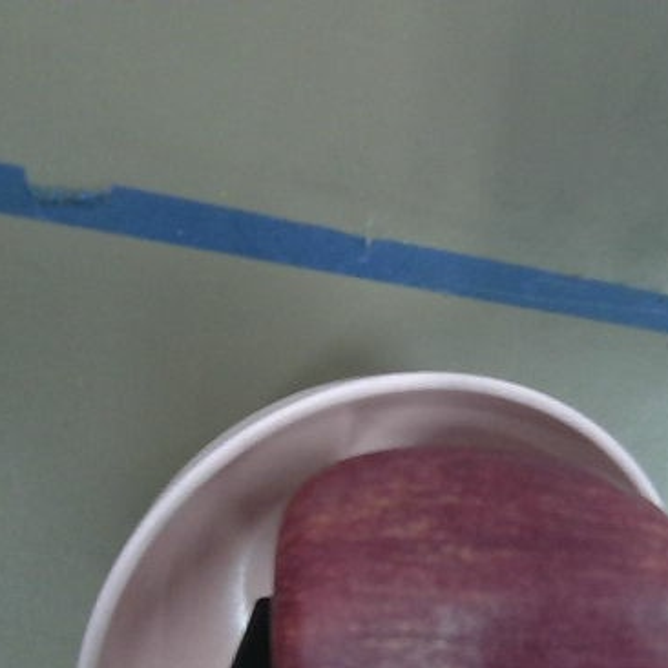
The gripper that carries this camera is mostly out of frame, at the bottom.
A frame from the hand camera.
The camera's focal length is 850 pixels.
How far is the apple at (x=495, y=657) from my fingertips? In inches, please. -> about 1.6 inches
